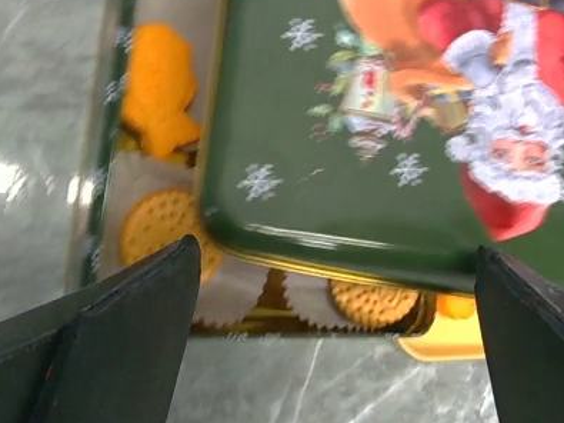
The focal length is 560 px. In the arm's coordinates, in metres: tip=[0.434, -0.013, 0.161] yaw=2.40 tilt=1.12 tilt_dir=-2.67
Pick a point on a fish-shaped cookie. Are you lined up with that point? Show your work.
Fish-shaped cookie: pixel (160, 107)
Going straight down, the gripper lands at: (335, 255)
Gap right in the picture: about -0.016 m
Gap up in the picture: about 0.064 m
Picture right, in the arm's axes = (cos(yaw), sin(yaw)) = (cos(2.40), sin(2.40)) = (-0.737, 0.675)
Picture up, in the arm's axes = (-sin(yaw), cos(yaw)) = (-0.675, -0.737)
Move = gap right * picture right + gap up * picture up = -0.016 * (-0.737, 0.675) + 0.064 * (-0.675, -0.737) = (-0.031, -0.058) m
New position = tip + move = (0.434, -0.013) + (-0.031, -0.058) = (0.403, -0.071) m
Length of the move = sqrt((-0.031)^2 + (-0.058)^2) = 0.066 m
Lined up (within 0.02 m)? 0.066 >= 0.02, so no
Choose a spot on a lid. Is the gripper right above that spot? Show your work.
Lid: pixel (474, 57)
Going straight down, the gripper lands at: (335, 255)
Gap right in the picture: about 0.034 m
Gap up in the picture: about 0.057 m
Picture right, in the arm's axes = (cos(yaw), sin(yaw)) = (cos(2.40), sin(2.40)) = (-0.737, 0.675)
Picture up, in the arm's axes = (-sin(yaw), cos(yaw)) = (-0.675, -0.737)
Move = gap right * picture right + gap up * picture up = 0.034 * (-0.737, 0.675) + 0.057 * (-0.675, -0.737) = (-0.064, -0.019) m
New position = tip + move = (0.434, -0.013) + (-0.064, -0.019) = (0.370, -0.032) m
Length of the move = sqrt((-0.064)^2 + (-0.019)^2) = 0.067 m
Lined up (within 0.02 m)? 0.067 >= 0.02, so no
